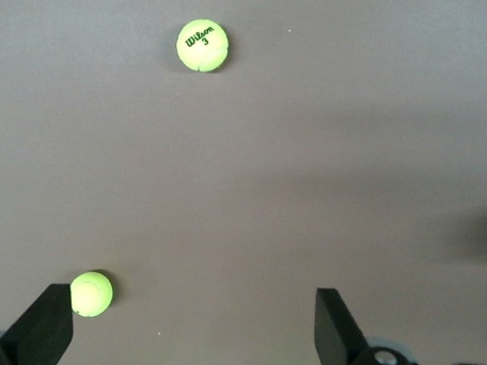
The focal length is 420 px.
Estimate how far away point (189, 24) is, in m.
0.543
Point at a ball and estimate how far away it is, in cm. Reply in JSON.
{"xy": [203, 41], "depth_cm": 53.2}
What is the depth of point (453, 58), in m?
0.580
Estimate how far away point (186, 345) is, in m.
0.695
